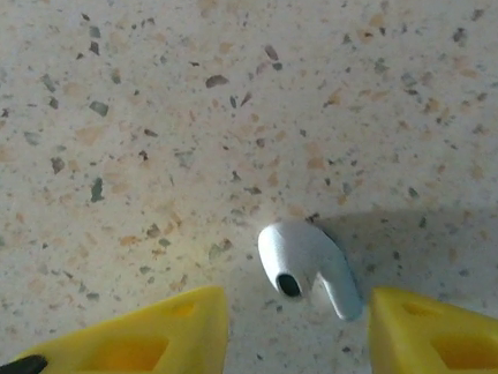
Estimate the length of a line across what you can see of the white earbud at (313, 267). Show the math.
True span: about 1.4 cm
Endpoints: (301, 297), (326, 235)
Apparent span = sqrt((326 - 301)^2 + (297 - 235)^2) = 67 px
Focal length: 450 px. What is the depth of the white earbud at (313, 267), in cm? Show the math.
Depth = focal length * true span / apparent span = 450 * 1.4 / 67 = 9.4 cm
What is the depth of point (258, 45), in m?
0.083
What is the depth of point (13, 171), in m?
0.089
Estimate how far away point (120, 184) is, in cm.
9.2
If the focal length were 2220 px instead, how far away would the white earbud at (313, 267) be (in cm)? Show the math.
Depth = focal length * true span / apparent span = 2220 * 1.4 / 67 = 46.4 cm
